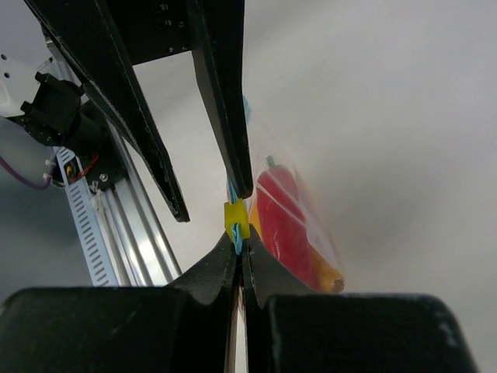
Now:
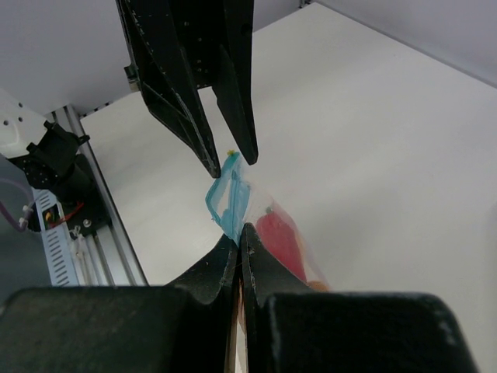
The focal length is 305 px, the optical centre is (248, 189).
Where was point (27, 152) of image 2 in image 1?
[22, 112]
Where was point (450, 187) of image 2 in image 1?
out of view
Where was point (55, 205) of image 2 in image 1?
[74, 158]
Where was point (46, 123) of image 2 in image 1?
[38, 75]
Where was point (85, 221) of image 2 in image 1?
[102, 175]
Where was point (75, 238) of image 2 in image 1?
[95, 193]
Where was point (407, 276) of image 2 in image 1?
[461, 237]
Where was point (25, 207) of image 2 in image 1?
[47, 162]
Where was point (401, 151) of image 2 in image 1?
[471, 68]
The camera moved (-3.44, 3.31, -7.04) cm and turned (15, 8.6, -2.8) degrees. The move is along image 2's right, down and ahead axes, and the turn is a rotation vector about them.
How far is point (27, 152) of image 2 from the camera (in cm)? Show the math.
Match in image 1: (22, 112)
Lens distortion: small
Corrected for the turn = (22, 112) rotated by (-15, -8.6, 2.8) degrees = (-45, 176)
Parallax in x = -45 − 27 = -72 px
Pixels from centre = -45 − 248 = -293 px
Depth = (focal length × move right − pixels from centre × move ahead) / parallax = (305 × (-3.44) − (-293) × (-7.04)) / (-72) = (-1049.2 − 2062.72) / (-72) = -3111.92 / (-72) = 43.2 cm
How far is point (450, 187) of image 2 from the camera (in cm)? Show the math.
Match in image 1: out of view, so can't triangulate
Estimated depth ≈ 45.9 cm
